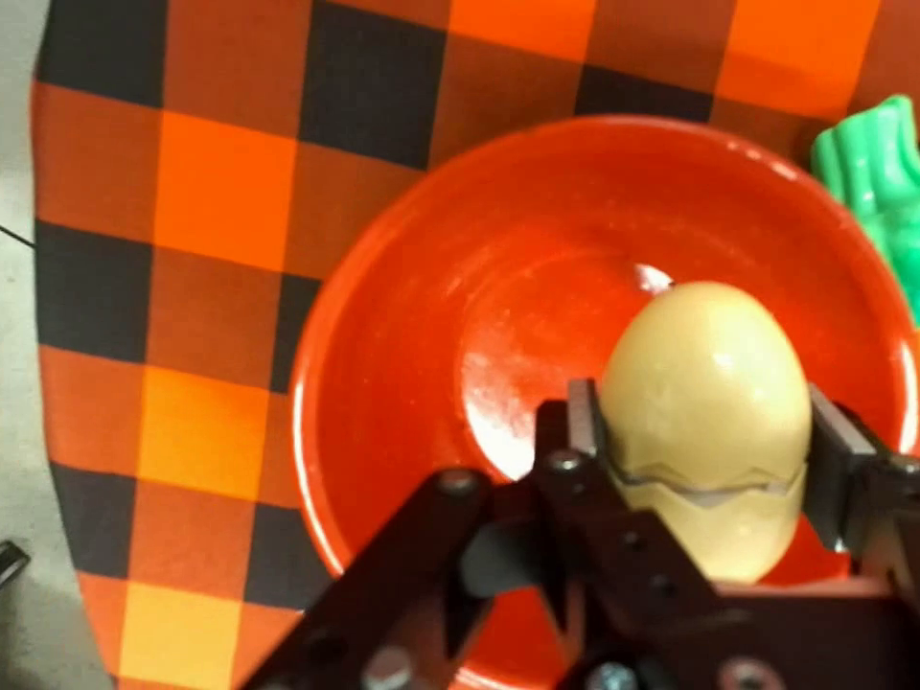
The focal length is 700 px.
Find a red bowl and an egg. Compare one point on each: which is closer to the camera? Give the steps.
Red bowl: pixel (403, 334), depth ~ 20.9 cm
Egg: pixel (707, 399), depth ~ 13.5 cm
Comparison: 13.5 < 20.9
Closer: egg
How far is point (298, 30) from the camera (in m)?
0.21
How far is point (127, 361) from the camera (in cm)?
23.4
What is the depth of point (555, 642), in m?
0.22
